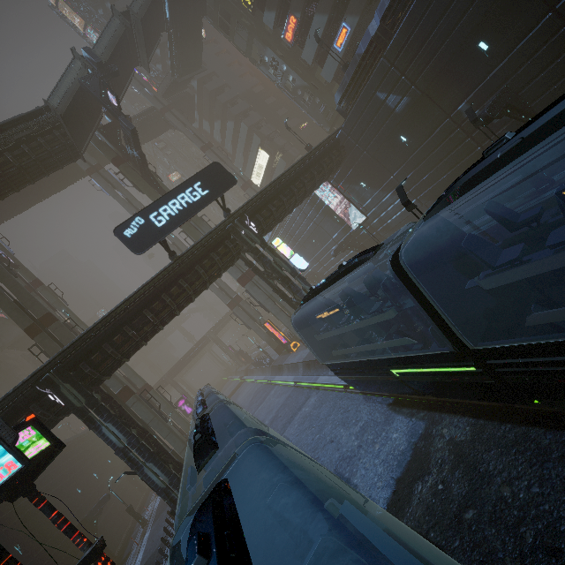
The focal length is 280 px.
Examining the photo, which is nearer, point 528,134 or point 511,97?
point 528,134

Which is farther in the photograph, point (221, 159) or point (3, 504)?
point (221, 159)

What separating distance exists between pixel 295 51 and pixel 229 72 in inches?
825

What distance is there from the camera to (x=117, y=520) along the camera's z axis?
34125mm

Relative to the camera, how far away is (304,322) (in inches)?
559

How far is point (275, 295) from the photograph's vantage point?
29625 mm

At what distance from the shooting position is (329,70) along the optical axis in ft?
102

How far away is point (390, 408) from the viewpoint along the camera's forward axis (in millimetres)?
12828

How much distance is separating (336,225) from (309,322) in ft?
74.0

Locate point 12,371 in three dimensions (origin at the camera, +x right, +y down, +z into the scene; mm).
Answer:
(-66888, 22004, 70062)

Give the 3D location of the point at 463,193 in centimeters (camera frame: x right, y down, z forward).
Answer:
(336, -165, 526)

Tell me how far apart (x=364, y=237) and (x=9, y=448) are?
3038cm

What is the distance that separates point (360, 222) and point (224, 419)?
2452 centimetres

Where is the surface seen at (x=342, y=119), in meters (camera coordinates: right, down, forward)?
(7.88, -21.53, 37.34)

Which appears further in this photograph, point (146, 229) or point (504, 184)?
point (504, 184)

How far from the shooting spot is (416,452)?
32.3ft

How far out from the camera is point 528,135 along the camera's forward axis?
4.14 m

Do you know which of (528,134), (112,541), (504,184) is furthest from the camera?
(112,541)

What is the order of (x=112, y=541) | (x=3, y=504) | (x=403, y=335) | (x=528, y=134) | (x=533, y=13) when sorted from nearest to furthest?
(x=528, y=134)
(x=403, y=335)
(x=533, y=13)
(x=3, y=504)
(x=112, y=541)

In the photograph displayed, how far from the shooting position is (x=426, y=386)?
29.5 ft

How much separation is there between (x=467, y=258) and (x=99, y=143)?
3544 cm

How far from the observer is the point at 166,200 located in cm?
1642

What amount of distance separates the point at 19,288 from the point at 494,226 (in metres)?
35.1
